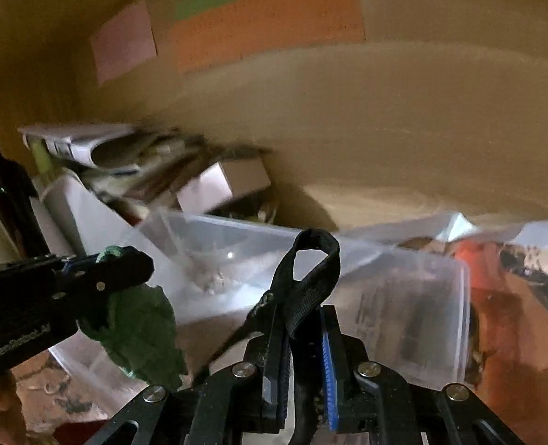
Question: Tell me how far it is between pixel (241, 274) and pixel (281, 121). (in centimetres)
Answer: 15.5 cm.

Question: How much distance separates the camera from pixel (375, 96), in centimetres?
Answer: 21.9 cm.

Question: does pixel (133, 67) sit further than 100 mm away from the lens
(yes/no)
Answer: Yes.

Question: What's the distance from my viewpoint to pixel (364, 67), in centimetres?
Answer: 20.9 cm.

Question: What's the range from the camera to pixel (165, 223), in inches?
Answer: 10.4 in.

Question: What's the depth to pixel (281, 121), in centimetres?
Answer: 27.6 cm.

